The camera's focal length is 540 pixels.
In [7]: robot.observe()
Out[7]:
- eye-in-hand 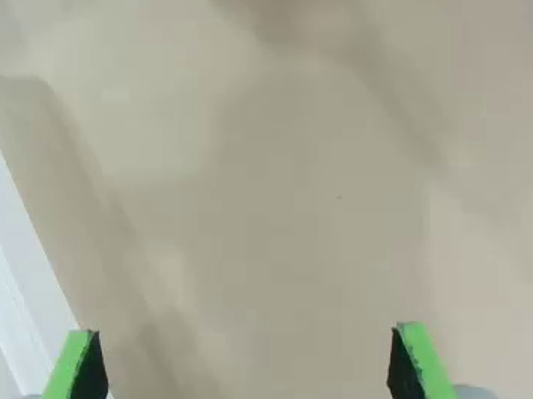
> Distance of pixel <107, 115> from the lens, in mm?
The camera depth at pixel <107, 115> is 279 millimeters.
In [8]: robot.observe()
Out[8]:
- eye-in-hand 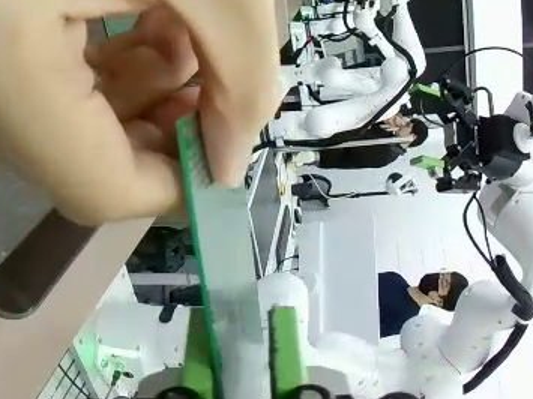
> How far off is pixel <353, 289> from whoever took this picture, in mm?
From where the picture was taken, pixel <353, 289> is about 2384 millimeters away.
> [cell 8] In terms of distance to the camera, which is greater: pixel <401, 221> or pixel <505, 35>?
Checking pixel <401, 221> against pixel <505, 35>, the farther from the camera turns out to be pixel <505, 35>.
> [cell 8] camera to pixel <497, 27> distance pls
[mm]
The z-distance from the camera to pixel <497, 27> is 5366 millimeters.
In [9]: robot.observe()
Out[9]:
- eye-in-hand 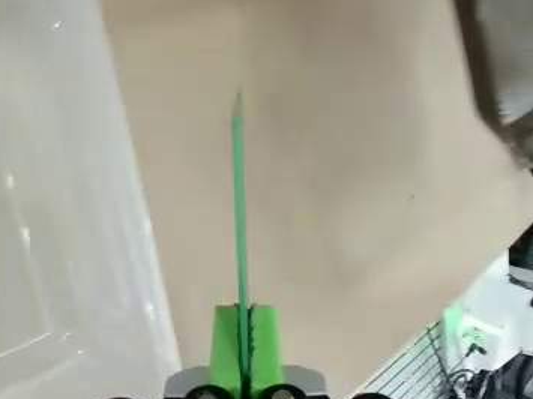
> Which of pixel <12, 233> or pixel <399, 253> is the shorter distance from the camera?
Of the two, pixel <12, 233> and pixel <399, 253>, the one nearest the camera is pixel <12, 233>.
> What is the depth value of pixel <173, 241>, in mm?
Pixel <173, 241> appears at a camera distance of 414 millimeters.
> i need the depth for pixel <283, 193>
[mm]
The camera sees pixel <283, 193> at a depth of 479 millimeters.
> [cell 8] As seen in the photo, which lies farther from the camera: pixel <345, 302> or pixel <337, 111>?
Of pixel <345, 302> and pixel <337, 111>, the more remote from the camera is pixel <345, 302>.
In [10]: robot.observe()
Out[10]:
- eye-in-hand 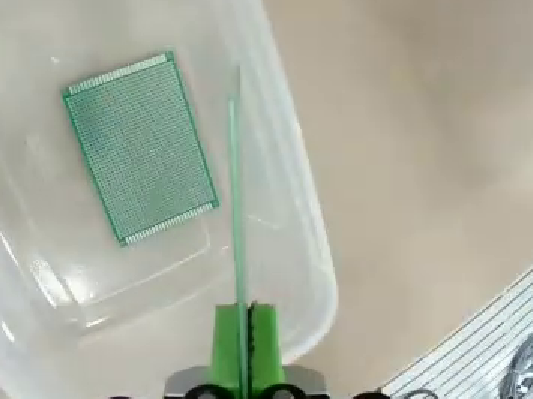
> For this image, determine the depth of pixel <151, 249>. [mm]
In camera coordinates, pixel <151, 249> has a depth of 389 millimeters.
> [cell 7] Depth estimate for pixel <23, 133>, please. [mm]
The photo places pixel <23, 133> at a depth of 281 millimeters.
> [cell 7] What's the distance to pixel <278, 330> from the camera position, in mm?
Pixel <278, 330> lies at roughly 257 millimeters from the camera.
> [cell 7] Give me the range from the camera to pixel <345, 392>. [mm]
In camera coordinates, pixel <345, 392> has a depth of 250 millimeters.
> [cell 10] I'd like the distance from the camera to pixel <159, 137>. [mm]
The distance from the camera to pixel <159, 137> comes out to 365 millimeters.
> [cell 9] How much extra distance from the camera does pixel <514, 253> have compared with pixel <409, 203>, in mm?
The front-to-back separation from pixel <409, 203> back to pixel <514, 253> is 1795 millimeters.
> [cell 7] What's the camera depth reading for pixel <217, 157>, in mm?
The distance between the lens and pixel <217, 157> is 271 millimeters.
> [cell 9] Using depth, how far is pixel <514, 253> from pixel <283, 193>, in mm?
distance from pixel <514, 253> to pixel <283, 193> is roughly 2261 millimeters
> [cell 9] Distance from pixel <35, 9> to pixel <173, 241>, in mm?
The 3D distance between pixel <173, 241> and pixel <35, 9> comes to 201 millimeters.
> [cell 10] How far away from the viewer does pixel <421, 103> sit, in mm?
In camera coordinates, pixel <421, 103> has a depth of 458 millimeters.
